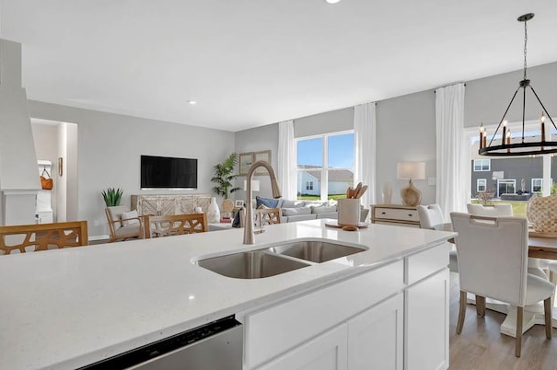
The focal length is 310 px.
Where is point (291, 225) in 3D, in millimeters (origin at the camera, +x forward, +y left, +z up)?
(2117, -89, -273)

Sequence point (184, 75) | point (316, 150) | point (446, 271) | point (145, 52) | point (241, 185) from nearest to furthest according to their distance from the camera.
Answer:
point (446, 271) < point (145, 52) < point (184, 75) < point (316, 150) < point (241, 185)

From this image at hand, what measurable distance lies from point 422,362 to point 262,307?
1173 millimetres

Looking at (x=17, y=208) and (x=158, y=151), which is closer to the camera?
(x=17, y=208)

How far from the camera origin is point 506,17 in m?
2.69

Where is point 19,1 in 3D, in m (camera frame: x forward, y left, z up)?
(2.56, 2.07, 1.47)

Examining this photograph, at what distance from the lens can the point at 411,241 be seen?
5.02ft

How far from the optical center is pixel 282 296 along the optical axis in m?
0.83

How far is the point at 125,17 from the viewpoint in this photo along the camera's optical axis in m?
2.79

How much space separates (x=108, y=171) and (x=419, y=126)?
585cm

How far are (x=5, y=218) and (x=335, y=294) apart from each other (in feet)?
9.11

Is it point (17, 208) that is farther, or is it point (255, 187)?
point (255, 187)

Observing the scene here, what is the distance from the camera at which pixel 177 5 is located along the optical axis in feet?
8.53

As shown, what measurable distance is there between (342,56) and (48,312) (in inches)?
141

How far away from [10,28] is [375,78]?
405 centimetres

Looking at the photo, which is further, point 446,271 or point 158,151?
point 158,151

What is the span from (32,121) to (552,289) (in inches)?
336

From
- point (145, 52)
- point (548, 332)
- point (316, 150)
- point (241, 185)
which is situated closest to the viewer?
point (548, 332)

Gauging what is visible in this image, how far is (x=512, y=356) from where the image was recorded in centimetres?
203

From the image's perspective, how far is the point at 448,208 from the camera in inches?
174

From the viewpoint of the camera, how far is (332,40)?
3.17 m

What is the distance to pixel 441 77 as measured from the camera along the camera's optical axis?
13.8 feet

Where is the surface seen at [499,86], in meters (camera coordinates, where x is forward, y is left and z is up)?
(4.07, -2.92, 1.31)
